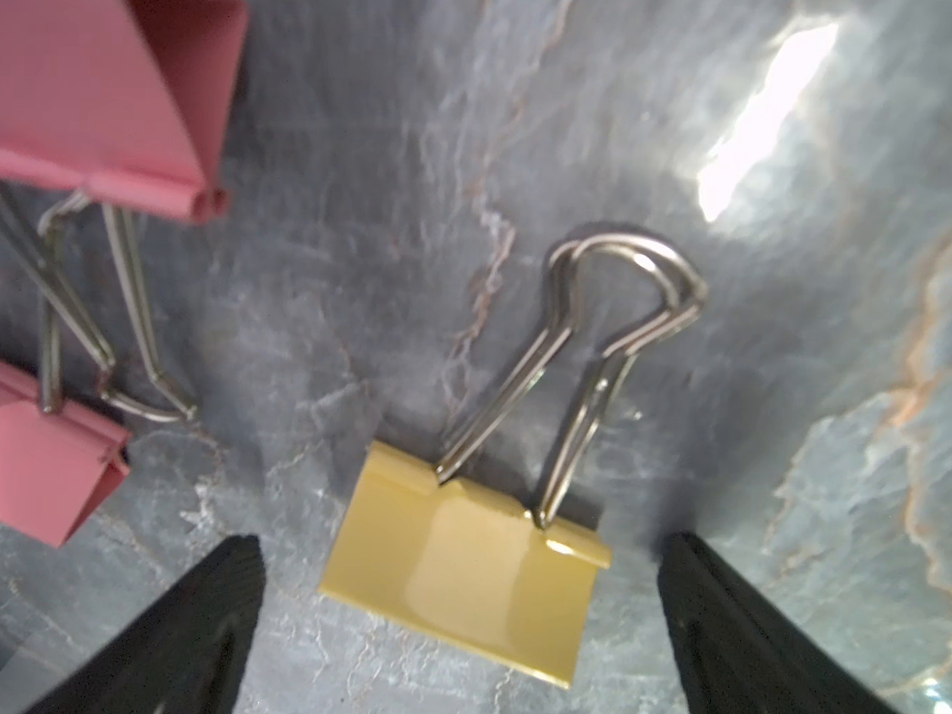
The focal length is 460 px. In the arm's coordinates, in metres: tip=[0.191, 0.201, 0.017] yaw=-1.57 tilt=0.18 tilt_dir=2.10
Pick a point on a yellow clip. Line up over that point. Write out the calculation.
Yellow clip: pixel (465, 581)
Where the gripper would land: (459, 567)
Offset right in the image ~ 0.002 m
Offset up in the image ~ 0.006 m (as if seen from straight overhead; perspective puts the point's pixel below the landing spot)
Image right, in the arm's axes = (cos(yaw), sin(yaw)) = (cos(-1.57), sin(-1.57)) = (0.001, -1.000)
Image up, in the arm's axes = (-sin(yaw), cos(yaw)) = (1.000, 0.001)
Move = offset right * image right + offset up * image up = 0.002 * (0.001, -1.000) + 0.006 * (1.000, 0.001) = (0.006, -0.002) m
Target = tip + move = (0.191, 0.201) + (0.006, -0.002) = (0.197, 0.199) m
Distance to move = sqrt(0.006**2 + (-0.002)**2) = 0.006 m
Lined up already (within 0.02 m)? 0.006 < 0.02, so yes
